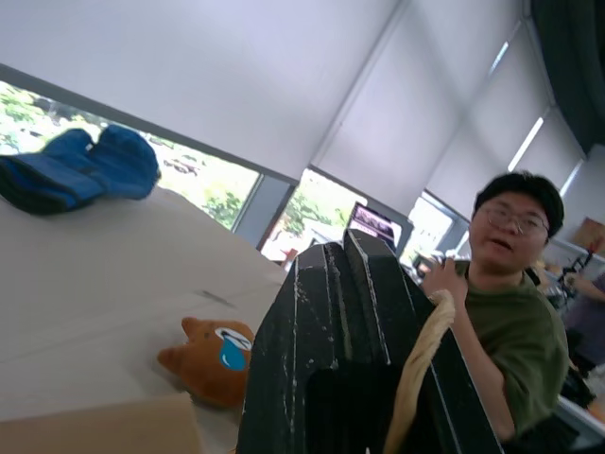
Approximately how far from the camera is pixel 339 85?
1.33m

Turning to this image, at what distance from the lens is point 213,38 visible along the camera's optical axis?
89.6 cm

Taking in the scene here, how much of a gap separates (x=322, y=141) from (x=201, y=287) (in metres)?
1.01

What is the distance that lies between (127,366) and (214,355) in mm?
73

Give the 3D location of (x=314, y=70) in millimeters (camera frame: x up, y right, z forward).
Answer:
(498, 37, 1206)

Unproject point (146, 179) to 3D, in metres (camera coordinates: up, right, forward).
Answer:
(0.080, -0.279, 0.663)

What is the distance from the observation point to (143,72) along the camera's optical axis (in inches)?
31.81

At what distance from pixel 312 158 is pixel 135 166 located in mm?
882

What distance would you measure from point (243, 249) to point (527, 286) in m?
0.67

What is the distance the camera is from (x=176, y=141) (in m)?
0.96

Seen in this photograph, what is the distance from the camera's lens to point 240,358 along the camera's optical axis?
0.35 m

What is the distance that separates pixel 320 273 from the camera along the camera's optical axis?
75 millimetres

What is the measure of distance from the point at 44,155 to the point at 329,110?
1018 mm

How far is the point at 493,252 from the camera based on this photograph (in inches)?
33.93

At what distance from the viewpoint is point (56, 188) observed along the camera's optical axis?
479mm

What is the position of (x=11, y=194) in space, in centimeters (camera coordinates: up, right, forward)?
(3.6, -36.5, 45.9)

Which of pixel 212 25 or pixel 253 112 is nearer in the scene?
pixel 212 25

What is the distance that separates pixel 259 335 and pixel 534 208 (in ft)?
3.11

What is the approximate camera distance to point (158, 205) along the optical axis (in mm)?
793

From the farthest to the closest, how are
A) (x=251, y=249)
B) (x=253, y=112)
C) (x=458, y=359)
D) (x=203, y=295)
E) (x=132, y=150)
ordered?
1. (x=253, y=112)
2. (x=251, y=249)
3. (x=132, y=150)
4. (x=203, y=295)
5. (x=458, y=359)

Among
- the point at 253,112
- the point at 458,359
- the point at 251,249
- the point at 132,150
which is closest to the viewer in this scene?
the point at 458,359

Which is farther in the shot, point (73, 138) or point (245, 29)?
point (245, 29)
